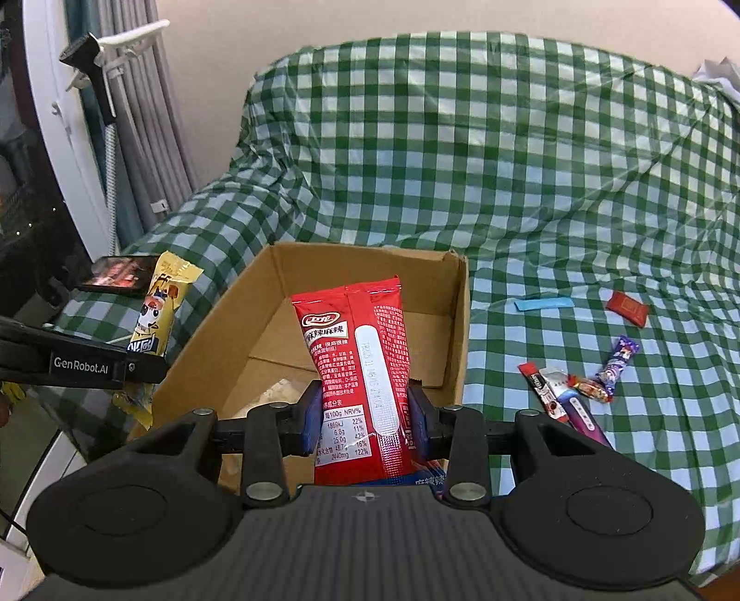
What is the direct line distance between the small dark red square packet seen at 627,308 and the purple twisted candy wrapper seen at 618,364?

157 millimetres

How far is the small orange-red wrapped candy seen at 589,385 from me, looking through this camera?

378 millimetres

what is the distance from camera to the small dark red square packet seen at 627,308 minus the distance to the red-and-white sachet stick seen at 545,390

75 millimetres

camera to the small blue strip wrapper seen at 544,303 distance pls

513 millimetres

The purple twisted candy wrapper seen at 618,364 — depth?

383 millimetres

